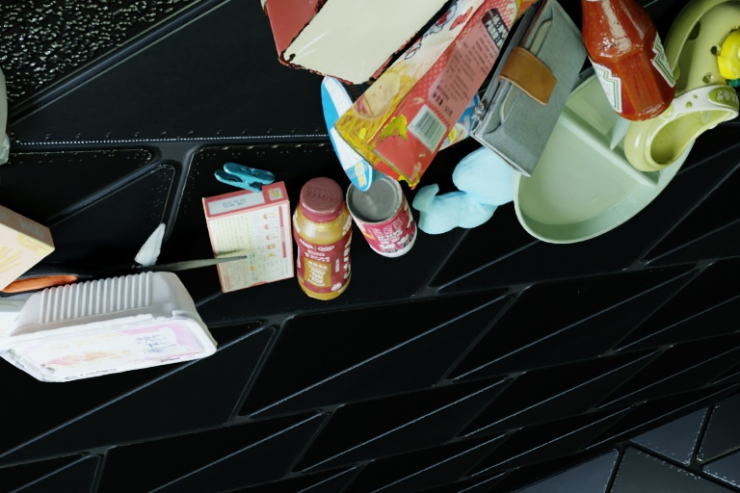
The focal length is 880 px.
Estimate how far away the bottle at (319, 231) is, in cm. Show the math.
Opposite edges: (322, 177), (322, 300)
Actual span ≈ 12.3 cm
Apparent span = 300 − 177 = 123 px
Distance from the camera = focal length × actual span / apparent span = 880 × 12.3 / 123 = 88.0 cm
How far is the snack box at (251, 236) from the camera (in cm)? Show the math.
Opposite edges: (241, 190), (261, 284)
Actual span ≈ 9.5 cm
Apparent span = √((261 − 241)² + (284 − 190)²) = 96 px
Distance from the camera = focal length × actual span / apparent span = 880 × 9.5 / 96 = 87.1 cm
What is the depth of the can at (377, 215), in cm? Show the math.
Opposite edges: (372, 181), (404, 254)
Actual span ≈ 7.9 cm
Apparent span = √((404 − 372)² + (254 − 181)²) = 80 px
Distance from the camera = focal length × actual span / apparent span = 880 × 7.9 / 80 = 86.9 cm
